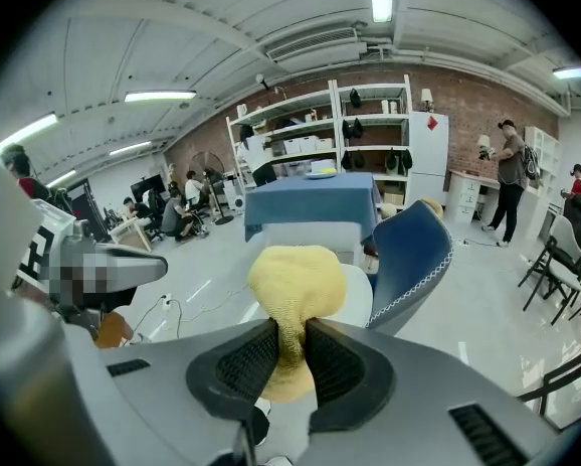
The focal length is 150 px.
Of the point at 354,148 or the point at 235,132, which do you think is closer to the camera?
the point at 354,148

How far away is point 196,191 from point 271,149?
2.074 m

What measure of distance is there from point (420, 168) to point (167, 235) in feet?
13.867

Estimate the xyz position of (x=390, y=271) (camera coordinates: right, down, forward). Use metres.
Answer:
(0.330, 0.122, 0.434)

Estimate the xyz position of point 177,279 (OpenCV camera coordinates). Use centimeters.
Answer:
(-136.9, 53.8, 152.5)

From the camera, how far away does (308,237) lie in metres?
1.944

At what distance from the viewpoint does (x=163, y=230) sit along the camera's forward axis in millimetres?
2246

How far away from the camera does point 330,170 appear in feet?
3.620

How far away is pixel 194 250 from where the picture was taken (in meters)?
2.134

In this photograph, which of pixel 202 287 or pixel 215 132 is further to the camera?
pixel 215 132

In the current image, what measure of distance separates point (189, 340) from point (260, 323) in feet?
0.157

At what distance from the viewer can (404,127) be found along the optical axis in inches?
69.95

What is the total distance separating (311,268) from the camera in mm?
115

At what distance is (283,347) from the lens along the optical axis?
92 mm

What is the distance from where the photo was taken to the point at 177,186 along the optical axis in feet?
10.700

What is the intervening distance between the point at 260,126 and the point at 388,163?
6.986 ft

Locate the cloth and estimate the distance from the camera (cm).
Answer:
(293,293), 10.1 cm

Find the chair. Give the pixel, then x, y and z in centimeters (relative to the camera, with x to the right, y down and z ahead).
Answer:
[410,252], at (32.6, 4.7, 34.4)

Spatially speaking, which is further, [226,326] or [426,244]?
[226,326]
